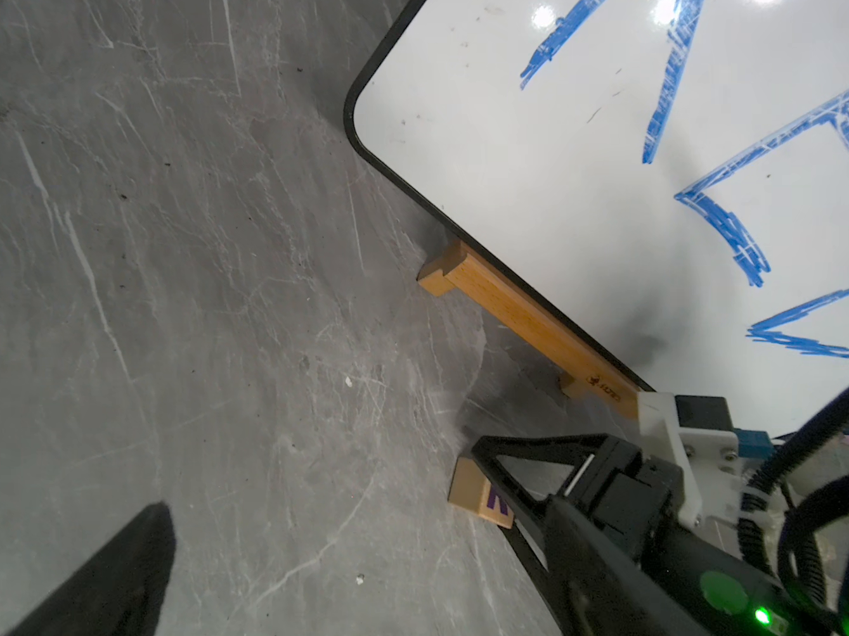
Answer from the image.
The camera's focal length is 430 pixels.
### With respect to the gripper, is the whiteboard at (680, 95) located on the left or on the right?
Right

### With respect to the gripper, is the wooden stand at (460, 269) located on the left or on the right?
Right

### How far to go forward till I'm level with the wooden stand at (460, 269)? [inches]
6.4 in

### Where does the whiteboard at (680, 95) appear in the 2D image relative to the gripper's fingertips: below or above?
Above

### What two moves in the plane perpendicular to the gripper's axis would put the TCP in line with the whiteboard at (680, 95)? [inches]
Right by 5.6 in and up by 2.9 in

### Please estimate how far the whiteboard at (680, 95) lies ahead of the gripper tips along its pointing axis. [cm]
14.6 cm

